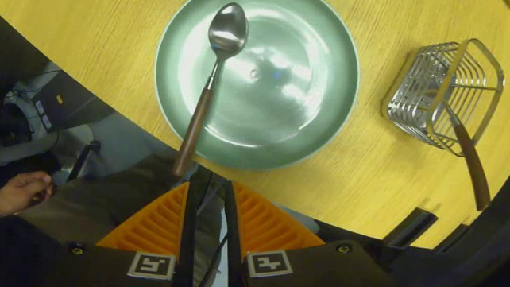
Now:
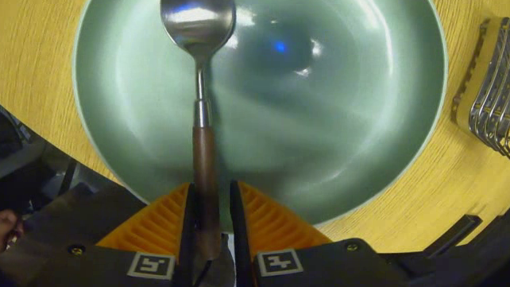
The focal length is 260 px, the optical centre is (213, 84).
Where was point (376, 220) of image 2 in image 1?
[329, 187]
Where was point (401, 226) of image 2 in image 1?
[350, 198]
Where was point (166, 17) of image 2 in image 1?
[210, 37]
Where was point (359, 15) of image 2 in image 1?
[313, 45]
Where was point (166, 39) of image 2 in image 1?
[207, 45]
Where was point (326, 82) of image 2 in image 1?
[291, 80]
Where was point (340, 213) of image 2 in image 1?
[294, 158]
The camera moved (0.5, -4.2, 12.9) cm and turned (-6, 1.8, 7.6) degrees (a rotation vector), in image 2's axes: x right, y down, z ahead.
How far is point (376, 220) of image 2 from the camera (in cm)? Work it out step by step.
Same point in image 1: (329, 187)
Lens distortion: too large to triangulate
Estimated depth: about 16.9 cm
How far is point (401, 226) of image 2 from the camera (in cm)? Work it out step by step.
Same point in image 1: (350, 198)
Lens distortion: too large to triangulate
Estimated depth: about 16.4 cm
